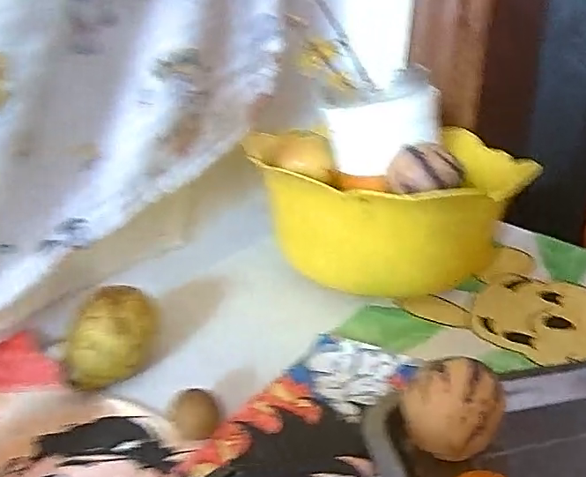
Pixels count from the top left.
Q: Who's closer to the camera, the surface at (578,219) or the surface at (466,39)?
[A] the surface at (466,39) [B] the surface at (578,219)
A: [A] the surface at (466,39)
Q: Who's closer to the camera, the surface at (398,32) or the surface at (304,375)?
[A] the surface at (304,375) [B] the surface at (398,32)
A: [A] the surface at (304,375)
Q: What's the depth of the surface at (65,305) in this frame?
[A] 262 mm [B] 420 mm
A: [B] 420 mm
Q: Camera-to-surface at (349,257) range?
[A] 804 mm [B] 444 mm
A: [B] 444 mm
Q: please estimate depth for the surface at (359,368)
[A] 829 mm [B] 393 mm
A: [B] 393 mm
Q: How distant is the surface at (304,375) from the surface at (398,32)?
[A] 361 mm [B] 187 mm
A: [A] 361 mm
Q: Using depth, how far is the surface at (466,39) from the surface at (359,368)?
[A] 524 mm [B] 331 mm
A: [B] 331 mm
